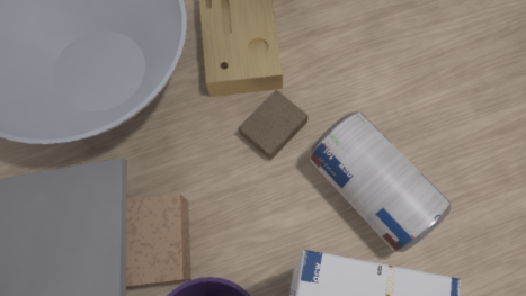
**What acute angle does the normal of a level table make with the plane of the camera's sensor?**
70°

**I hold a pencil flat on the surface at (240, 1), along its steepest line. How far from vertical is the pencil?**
90°

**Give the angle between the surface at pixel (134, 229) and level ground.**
0°

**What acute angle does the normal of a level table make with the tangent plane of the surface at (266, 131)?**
90°

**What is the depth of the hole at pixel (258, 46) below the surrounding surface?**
0.005 m

